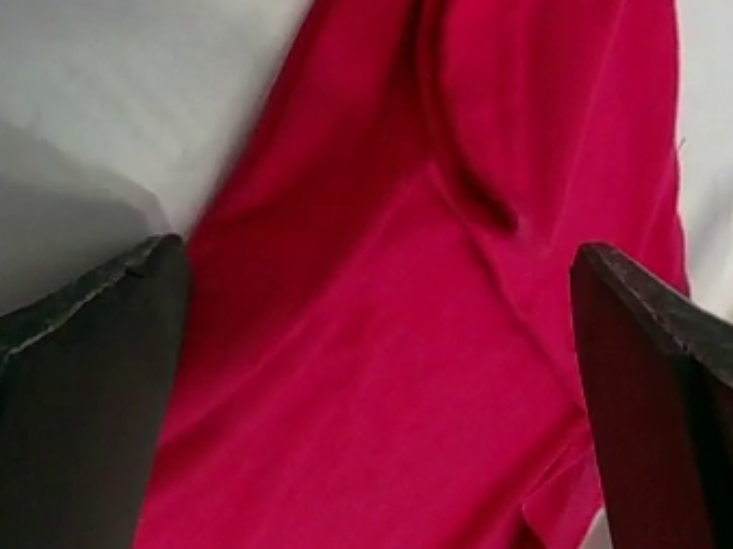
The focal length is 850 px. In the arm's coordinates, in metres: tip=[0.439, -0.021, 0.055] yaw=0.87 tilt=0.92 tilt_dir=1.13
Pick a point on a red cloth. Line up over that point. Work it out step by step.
Red cloth: pixel (376, 491)
Going straight down, the gripper lands at: (270, 197)
Offset right in the picture ≈ 0.032 m
Offset up in the picture ≈ -0.154 m
Picture right, in the arm's axes = (cos(yaw), sin(yaw)) = (cos(0.87), sin(0.87)) = (0.645, 0.764)
Picture up, in the arm's axes = (-sin(yaw), cos(yaw)) = (-0.764, 0.645)
Move = offset right × picture right + offset up × picture up = 0.032 × (0.645, 0.764) + (-0.154) × (-0.764, 0.645) = (0.138, -0.075) m
Goal = tip + move = (0.439, -0.021) + (0.138, -0.075) = (0.577, -0.096) m
Distance to move = √(0.138² + (-0.075)²) = 0.157 m
Lined up before moving (within 0.02 m)? 0.157 ≥ 0.02, so no
